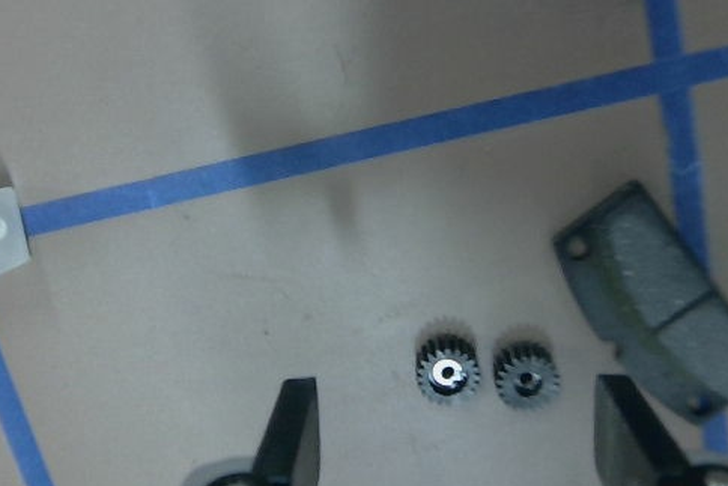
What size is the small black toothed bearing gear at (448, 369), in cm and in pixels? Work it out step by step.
Real span ≈ 2.5 cm
Edge pixels: (448, 334), (448, 403)
Apparent span = 403 - 334 = 69 px
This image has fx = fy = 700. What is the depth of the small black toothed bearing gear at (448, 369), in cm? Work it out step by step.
Depth = focal length * real span / apparent span = 700 * 2.5 / 69 = 25.4 cm
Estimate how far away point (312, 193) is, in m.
0.23
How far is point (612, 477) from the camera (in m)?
0.14
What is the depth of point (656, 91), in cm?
22.1
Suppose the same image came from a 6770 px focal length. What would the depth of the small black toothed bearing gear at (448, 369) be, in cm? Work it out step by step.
Depth = focal length * real span / apparent span = 6770 * 2.5 / 69 = 245.3 cm
